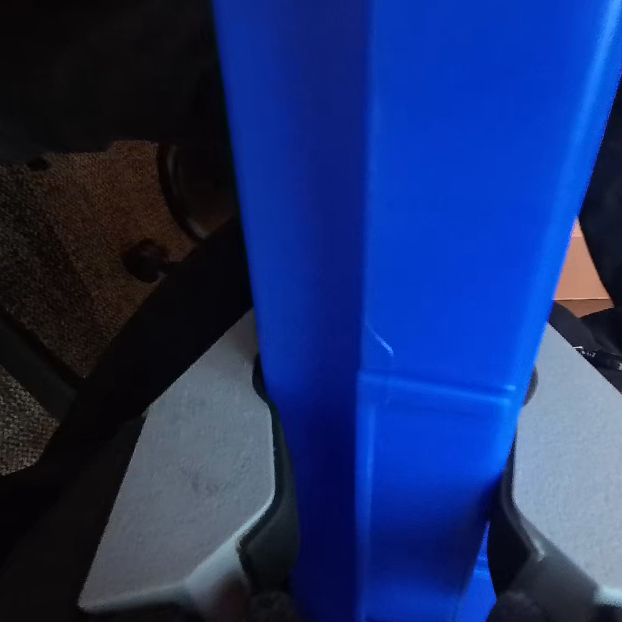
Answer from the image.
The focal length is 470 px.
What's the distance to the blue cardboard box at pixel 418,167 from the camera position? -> 2.1 inches.
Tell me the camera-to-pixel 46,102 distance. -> 18.0 inches.
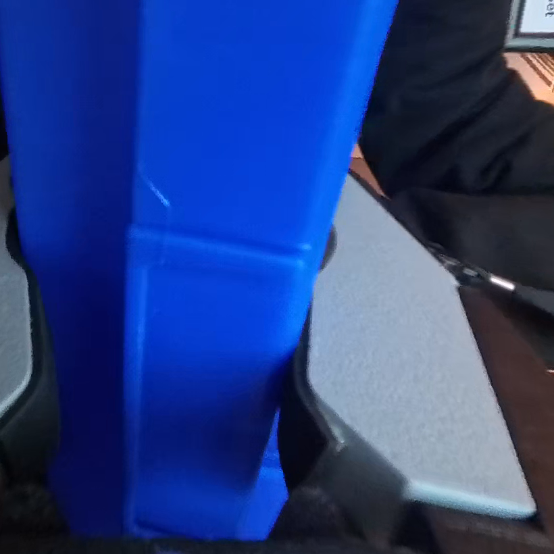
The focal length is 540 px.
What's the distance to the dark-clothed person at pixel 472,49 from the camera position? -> 15.5 inches.
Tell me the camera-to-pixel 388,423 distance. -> 3.0 inches.
